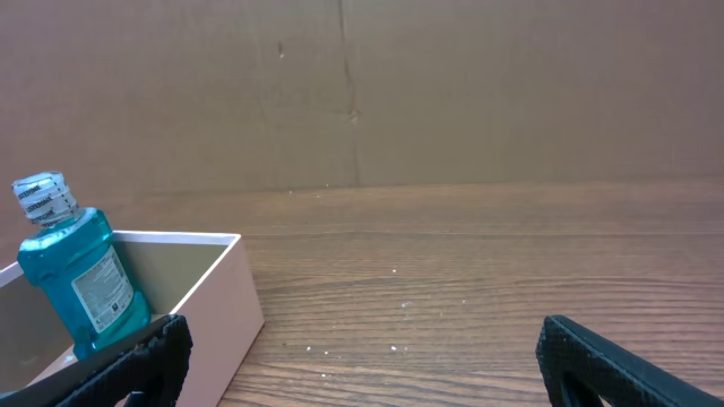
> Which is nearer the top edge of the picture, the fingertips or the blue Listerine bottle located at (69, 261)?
the blue Listerine bottle located at (69, 261)
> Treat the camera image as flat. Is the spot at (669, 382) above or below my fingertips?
below
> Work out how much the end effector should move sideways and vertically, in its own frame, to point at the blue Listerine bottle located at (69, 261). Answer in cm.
left: 22.8 / down: 9.0
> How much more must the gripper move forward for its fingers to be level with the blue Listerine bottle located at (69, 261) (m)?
0.166
